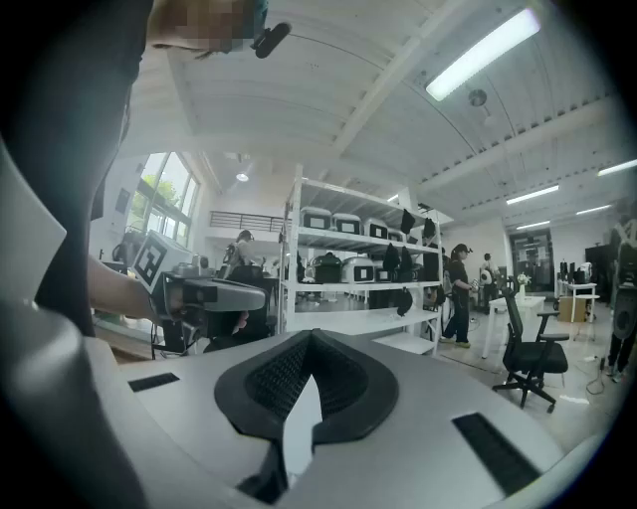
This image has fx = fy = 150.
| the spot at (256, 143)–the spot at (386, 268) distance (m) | 2.15 |
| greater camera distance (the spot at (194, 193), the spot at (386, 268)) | spot at (194, 193) |
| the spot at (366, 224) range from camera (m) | 1.41 |
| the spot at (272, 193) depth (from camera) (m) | 5.80 |
